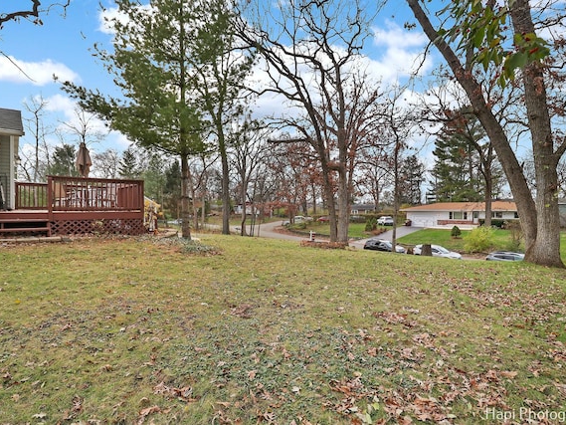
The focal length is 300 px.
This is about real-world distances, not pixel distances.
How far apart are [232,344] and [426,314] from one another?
9.02 ft

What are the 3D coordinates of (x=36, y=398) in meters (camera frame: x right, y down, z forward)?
(-1.91, 1.44, 2.36)

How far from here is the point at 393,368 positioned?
283cm

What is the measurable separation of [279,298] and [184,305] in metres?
1.39

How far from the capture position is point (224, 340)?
128 inches

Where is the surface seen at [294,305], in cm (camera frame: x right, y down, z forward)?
(18, 135, 439)

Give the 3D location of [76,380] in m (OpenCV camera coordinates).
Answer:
(-1.74, 1.42, 2.57)

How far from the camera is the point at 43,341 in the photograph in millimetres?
3115

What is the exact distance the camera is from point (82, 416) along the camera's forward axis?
2200 mm

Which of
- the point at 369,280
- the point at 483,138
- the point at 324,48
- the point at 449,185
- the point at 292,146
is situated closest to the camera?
the point at 369,280

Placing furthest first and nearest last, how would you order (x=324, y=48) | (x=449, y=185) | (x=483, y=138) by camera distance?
(x=449, y=185), (x=483, y=138), (x=324, y=48)

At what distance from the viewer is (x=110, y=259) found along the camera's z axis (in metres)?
6.31

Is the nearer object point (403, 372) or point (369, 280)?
point (403, 372)

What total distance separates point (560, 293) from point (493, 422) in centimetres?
426

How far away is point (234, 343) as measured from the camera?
3.19 meters

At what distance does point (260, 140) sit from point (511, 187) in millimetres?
19197

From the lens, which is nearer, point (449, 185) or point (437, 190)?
point (449, 185)

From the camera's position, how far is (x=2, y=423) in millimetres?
2109

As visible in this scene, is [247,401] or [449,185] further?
[449,185]

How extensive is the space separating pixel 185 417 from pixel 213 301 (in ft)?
7.42

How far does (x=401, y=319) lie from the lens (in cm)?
393

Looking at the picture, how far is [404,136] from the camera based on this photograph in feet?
50.4

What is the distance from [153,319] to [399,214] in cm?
4308
